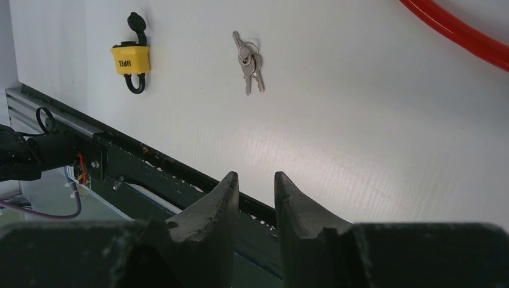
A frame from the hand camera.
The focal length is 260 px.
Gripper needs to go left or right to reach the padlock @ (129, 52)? left
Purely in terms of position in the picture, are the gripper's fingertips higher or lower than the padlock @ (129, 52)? lower
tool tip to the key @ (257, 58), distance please about 15.9cm
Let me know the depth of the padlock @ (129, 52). about 32.8cm
